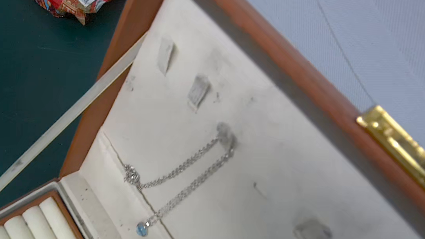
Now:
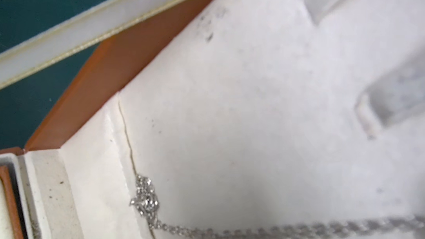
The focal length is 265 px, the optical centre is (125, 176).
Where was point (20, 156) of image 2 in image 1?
[58, 182]
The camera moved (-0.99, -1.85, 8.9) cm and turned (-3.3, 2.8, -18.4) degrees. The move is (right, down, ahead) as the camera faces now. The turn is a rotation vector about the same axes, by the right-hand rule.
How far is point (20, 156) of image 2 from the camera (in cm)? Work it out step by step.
Same point in image 1: (58, 182)
Lens distortion: small
Without the rotation = (58, 182) rotated by (3.3, -2.8, 18.4) degrees = (48, 143)
Parallax in x = 48 - 20 = 28 px
Pixels from centre = 48 - 125 = -77 px
Depth = (focal length * move right - pixels from centre * move ahead) / parallax = (265 * (-0.99) - (-77) * 8.9) / 28 = (-262.35 - (-685.3)) / 28 = 422.95 / 28 = 15.1 cm
